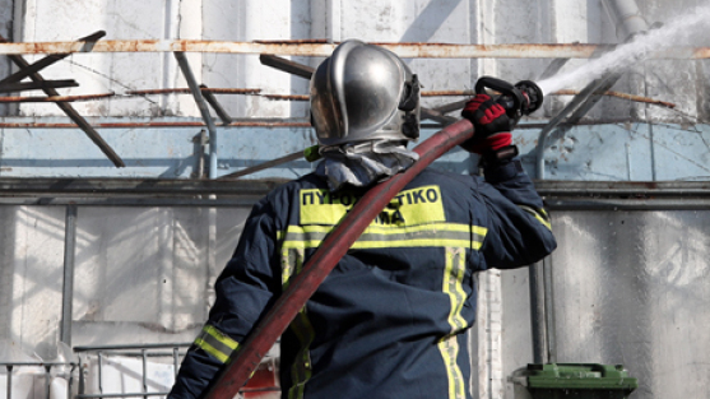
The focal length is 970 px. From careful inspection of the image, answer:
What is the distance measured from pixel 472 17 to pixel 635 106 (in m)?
1.59

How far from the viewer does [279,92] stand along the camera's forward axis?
8.22 m

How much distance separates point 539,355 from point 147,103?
150 inches

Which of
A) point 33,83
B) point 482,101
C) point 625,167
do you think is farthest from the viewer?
point 625,167

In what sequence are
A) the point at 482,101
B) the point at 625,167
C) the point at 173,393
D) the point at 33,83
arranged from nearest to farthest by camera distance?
the point at 173,393 < the point at 482,101 < the point at 33,83 < the point at 625,167

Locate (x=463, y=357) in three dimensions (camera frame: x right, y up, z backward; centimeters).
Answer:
(28, -42, -256)

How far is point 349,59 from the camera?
2.68m

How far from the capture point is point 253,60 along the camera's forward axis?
8.27 meters

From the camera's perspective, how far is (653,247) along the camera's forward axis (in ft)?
25.2

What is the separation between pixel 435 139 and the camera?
277cm

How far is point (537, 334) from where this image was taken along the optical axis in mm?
7547

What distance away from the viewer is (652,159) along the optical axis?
8.17 m

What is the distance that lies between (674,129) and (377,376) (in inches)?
258

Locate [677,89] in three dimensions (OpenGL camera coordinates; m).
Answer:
(2.78, 0.95, -8.52)

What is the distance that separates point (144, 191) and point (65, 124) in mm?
1081

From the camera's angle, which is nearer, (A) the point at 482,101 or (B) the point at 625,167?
(A) the point at 482,101

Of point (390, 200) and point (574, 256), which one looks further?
point (574, 256)

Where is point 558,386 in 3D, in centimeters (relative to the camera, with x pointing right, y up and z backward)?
(127, -117, -613)

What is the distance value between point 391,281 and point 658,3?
7053 mm

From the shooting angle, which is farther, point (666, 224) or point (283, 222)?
point (666, 224)

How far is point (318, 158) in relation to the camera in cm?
279

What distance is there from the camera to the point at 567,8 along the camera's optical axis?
28.5 feet

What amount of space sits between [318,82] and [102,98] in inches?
218
